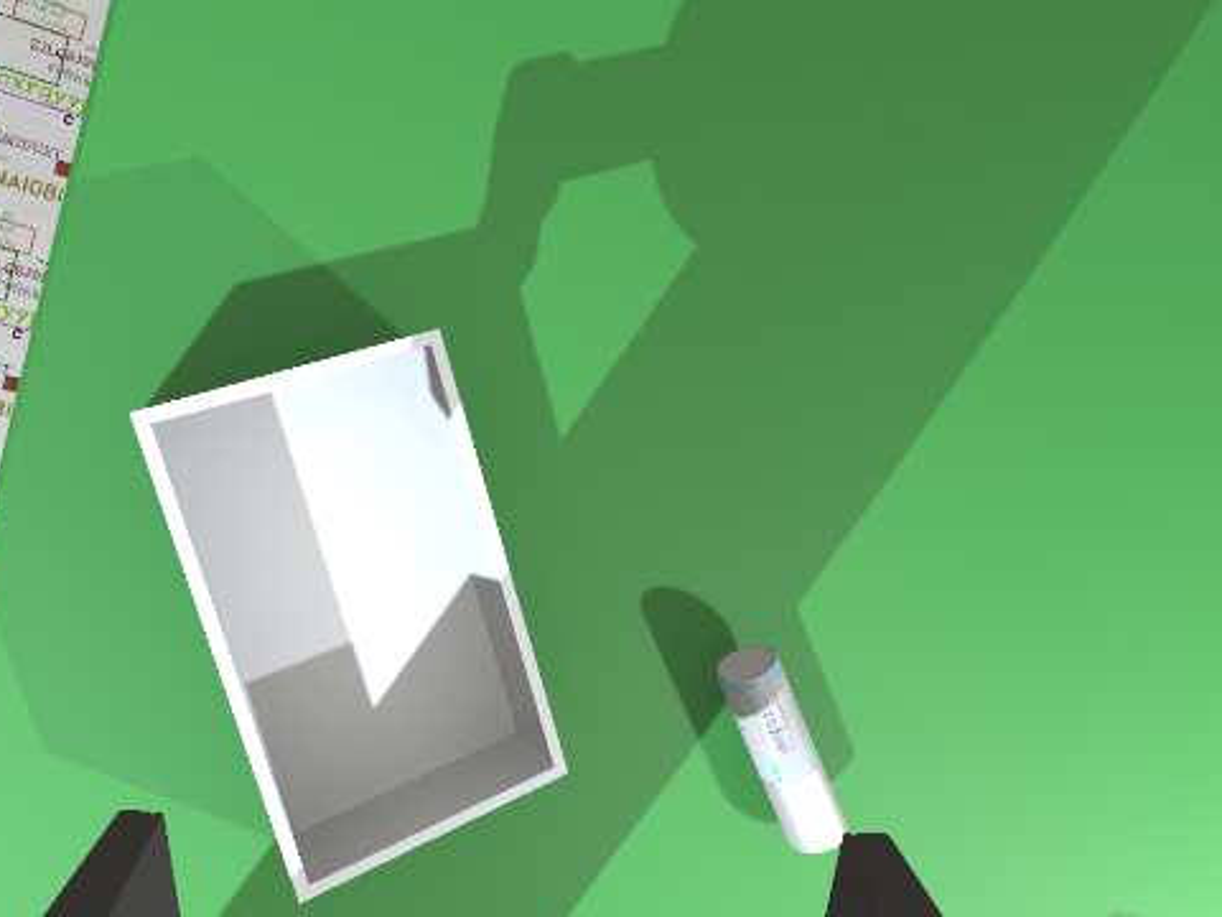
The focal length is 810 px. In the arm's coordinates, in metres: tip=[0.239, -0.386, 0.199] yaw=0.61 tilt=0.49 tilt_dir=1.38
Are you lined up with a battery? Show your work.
Battery: at (782, 747)
Where the gripper would land: (360, 670)
Offset right in the picture ≈ 0.138 m
Offset up in the picture ≈ -0.032 m
Picture right, in the arm's axes = (cos(yaw), sin(yaw)) = (cos(0.61), sin(0.61)) = (0.820, 0.573)
Picture up, in the arm's axes = (-sin(yaw), cos(yaw)) = (-0.573, 0.820)
Move = offset right · picture right + offset up · picture up = 0.138 · (0.820, 0.573) + (-0.032) · (-0.573, 0.820) = (0.131, 0.053) m
Target = tip + move = (0.239, -0.386) + (0.131, 0.053) = (0.370, -0.333) m
Distance to move = √(0.131² + 0.053²) = 0.141 m
Lined up (within 0.02 m)? 0.141 ≥ 0.02, so no
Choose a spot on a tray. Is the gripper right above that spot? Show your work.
Tray: at (355, 602)
Where the gripper would land: (360, 670)
Offset right in the picture ≈ -0.002 m
Offset up in the picture ≈ 0.020 m
Picture right, in the arm's axes = (cos(yaw), sin(yaw)) = (cos(0.61), sin(0.61)) = (0.820, 0.573)
Picture up, in the arm's axes = (-sin(yaw), cos(yaw)) = (-0.573, 0.820)
Move = offset right · picture right + offset up · picture up = -0.002 · (0.820, 0.573) + 0.020 · (-0.573, 0.820) = (-0.013, 0.015) m
Target = tip + move = (0.239, -0.386) + (-0.013, 0.015) = (0.226, -0.371) m
Distance to move = √((-0.013)² + 0.015²) = 0.01985 m
Lined up (within 0.02 m)? 0.01985 < 0.02, so yes
